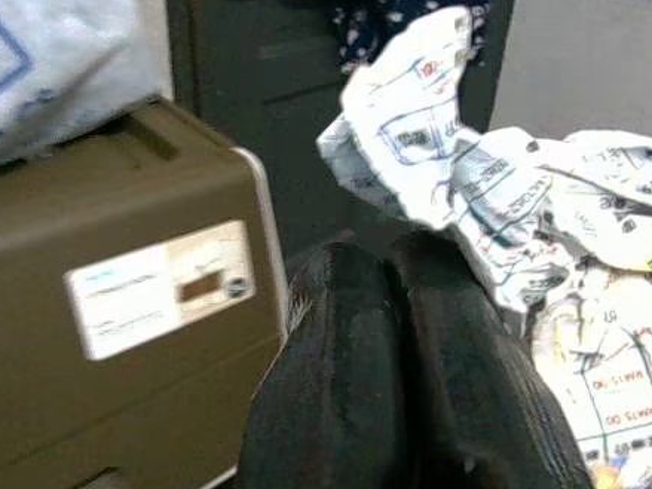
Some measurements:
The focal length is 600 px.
<question>Point to the dark door, then give the depth in centimeters. If something is missing from the image, reply 'None'.</question>
<answer>(x=293, y=66), 95.5 centimeters</answer>
<question>What's the z-distance of the point at (x=129, y=23) from the camera?</question>
<answer>40.1 centimeters from the camera.</answer>
<question>Which lies at the greater depth: the point at (x=183, y=393) or the crumpled printed paper wad at (x=574, y=274)? If something is missing from the image, reply 'None'.</question>
<answer>I think the point at (x=183, y=393).</answer>
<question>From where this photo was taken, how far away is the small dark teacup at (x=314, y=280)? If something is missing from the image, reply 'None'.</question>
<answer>None</answer>
